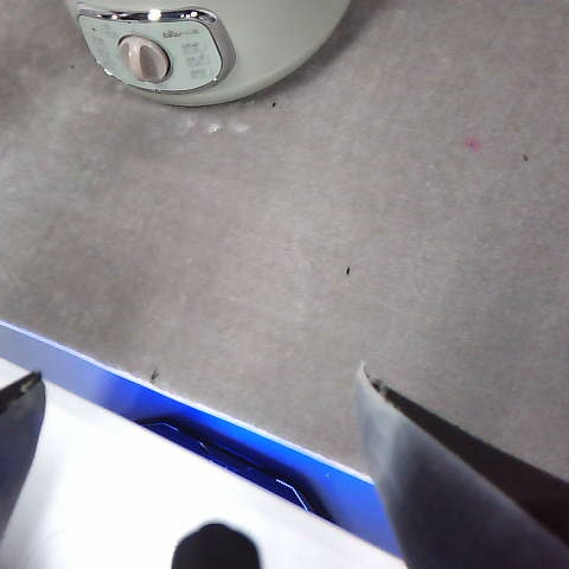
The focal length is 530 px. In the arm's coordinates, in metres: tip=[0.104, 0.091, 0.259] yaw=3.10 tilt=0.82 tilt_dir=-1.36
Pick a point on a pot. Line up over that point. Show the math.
Pot: pixel (264, 50)
Going straight down, the gripper lands at: (302, 480)
Error right in the picture ≈ -0.005 m
Error up in the picture ≈ 0.294 m
Picture right, in the arm's axes = (cos(yaw), sin(yaw)) = (cos(3.10), sin(3.10)) = (-0.999, 0.042)
Picture up, in the arm's axes = (-sin(yaw), cos(yaw)) = (-0.042, -0.999)
Move = error right × picture right + error up × picture up = -0.005 × (-0.999, 0.042) + 0.294 × (-0.042, -0.999) = (-0.007, -0.294) m
Goal = tip + move = (0.104, 0.091) + (-0.007, -0.294) = (0.097, -0.203) m
Length of the move = √((-0.007)² + (-0.294)²) = 0.294 m
Already lined up (within 0.02 m)? 0.294 ≥ 0.02, so no
